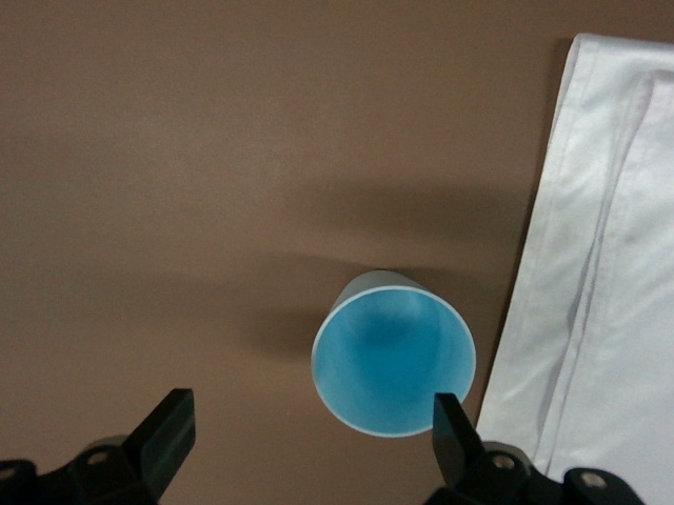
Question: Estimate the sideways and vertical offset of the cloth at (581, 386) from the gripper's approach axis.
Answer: To line the gripper up with the cloth at (581, 386) in its own frame, it should move 0.175 meters right and 0.036 meters down.

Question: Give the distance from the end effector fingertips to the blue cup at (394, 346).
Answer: The gap between the jaw tips and the blue cup at (394, 346) is about 0.118 meters.

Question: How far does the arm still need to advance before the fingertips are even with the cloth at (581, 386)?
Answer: The approach-axis offset between the TCP and the cloth at (581, 386) is 0.110 meters.

